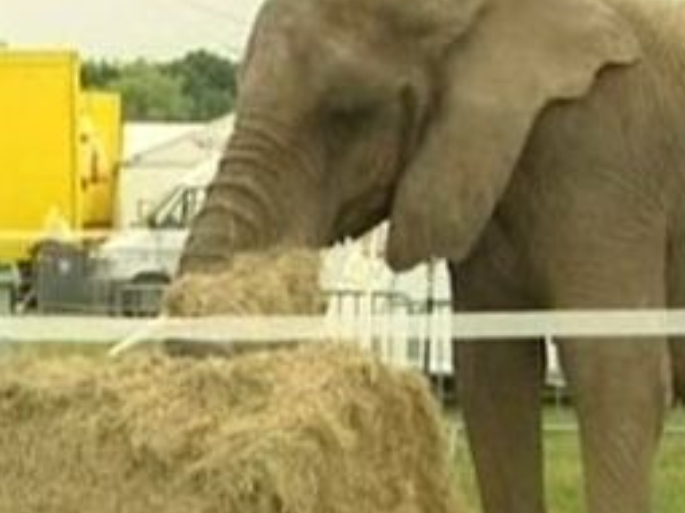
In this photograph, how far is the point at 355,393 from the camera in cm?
871

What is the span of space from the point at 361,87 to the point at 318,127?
7.6 inches

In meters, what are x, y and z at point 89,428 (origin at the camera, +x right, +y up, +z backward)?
(-0.67, -0.45, -8.52)

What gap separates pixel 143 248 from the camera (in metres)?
31.2

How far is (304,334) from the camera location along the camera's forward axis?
30.1ft

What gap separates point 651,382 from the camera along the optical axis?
11043 millimetres

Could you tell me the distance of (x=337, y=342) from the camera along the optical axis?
29.8ft

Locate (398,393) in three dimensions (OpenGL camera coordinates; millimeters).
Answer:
(156, -380, -8980)

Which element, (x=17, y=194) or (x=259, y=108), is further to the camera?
(x=17, y=194)

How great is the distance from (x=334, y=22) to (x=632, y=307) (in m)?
1.43

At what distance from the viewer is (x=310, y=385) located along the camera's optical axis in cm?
860

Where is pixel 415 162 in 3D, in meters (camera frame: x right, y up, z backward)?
(0.24, 0.31, -10.77)

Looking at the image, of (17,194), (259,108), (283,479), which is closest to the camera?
(283,479)

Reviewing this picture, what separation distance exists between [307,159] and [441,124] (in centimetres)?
49

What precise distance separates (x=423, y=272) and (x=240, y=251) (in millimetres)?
12055

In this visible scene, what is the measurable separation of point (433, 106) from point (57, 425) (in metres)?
2.62

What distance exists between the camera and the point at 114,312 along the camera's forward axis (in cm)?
2516

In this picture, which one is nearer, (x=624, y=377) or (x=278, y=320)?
(x=278, y=320)

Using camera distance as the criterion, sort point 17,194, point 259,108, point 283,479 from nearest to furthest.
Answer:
point 283,479, point 259,108, point 17,194

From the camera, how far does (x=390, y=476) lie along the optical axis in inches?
349

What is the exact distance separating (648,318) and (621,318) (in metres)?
0.13

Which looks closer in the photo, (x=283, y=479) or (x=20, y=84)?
(x=283, y=479)

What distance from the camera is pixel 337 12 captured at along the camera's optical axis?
1065 centimetres
